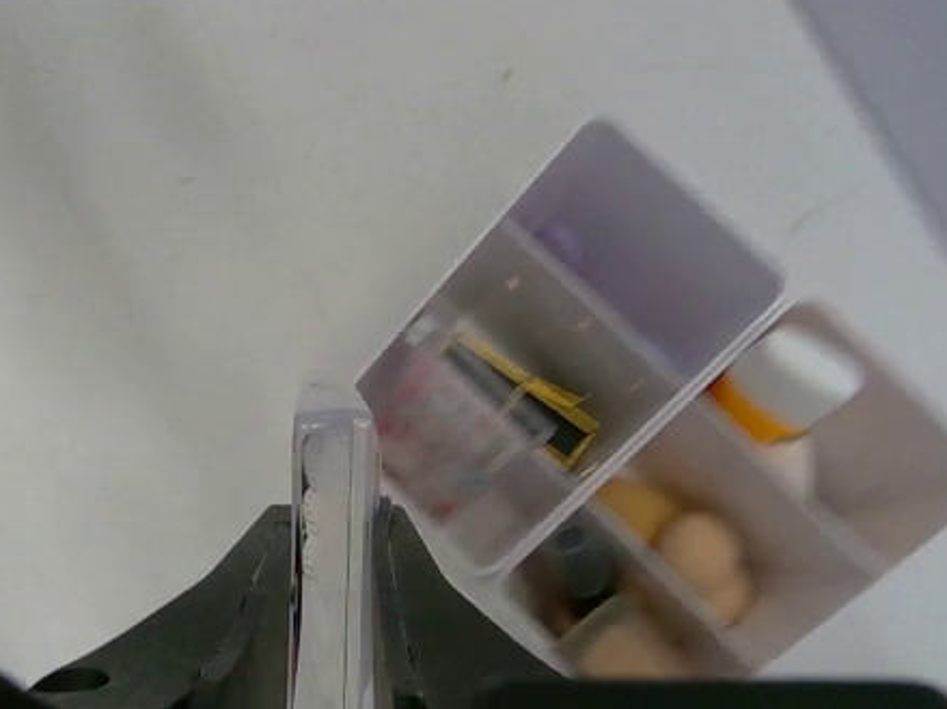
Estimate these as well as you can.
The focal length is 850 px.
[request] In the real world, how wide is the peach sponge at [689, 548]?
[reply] about 1.1 inches
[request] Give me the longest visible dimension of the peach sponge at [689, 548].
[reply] about 1.8 inches
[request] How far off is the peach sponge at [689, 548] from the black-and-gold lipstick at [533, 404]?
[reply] about 3.5 inches
